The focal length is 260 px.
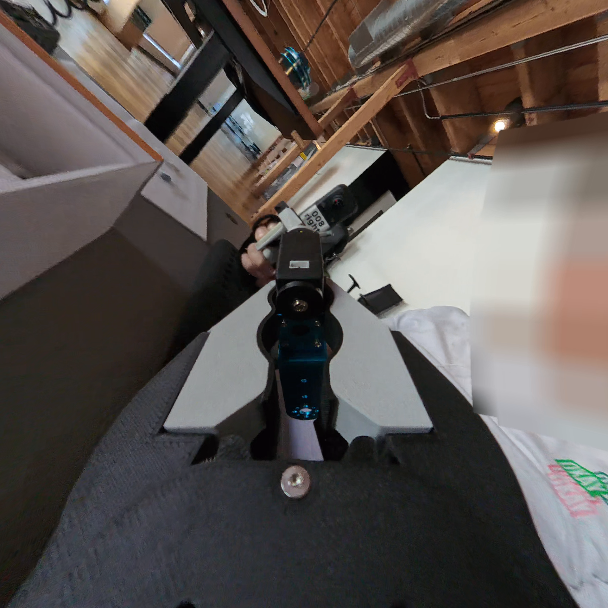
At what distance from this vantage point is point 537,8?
176.9 cm

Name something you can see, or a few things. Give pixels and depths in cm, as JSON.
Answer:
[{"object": "white shirt", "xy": [536, 469], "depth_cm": 23.3}, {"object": "blue metal bracket", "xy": [302, 365], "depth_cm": 11.4}, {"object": "black servo motor", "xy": [298, 263], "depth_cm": 11.1}]

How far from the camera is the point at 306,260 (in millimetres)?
112

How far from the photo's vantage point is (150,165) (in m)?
0.211

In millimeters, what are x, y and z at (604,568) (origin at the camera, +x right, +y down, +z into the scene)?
(221, 194, 187)

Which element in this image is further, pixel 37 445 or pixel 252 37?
pixel 252 37

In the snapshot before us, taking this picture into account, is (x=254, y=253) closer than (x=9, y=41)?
No

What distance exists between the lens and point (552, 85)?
246.1cm

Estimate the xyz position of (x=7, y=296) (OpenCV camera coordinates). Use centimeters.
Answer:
(-16.9, -0.4, 14.6)

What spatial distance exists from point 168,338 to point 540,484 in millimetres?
347

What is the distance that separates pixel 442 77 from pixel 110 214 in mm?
4490

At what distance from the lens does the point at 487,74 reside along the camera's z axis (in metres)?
2.998

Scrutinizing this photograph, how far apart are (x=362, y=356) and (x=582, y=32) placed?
149.45 inches

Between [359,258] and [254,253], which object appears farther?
[359,258]

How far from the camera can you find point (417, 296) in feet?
9.402

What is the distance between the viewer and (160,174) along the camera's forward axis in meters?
0.426

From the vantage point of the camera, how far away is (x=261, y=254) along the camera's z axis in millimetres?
324

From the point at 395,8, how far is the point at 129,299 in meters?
4.117
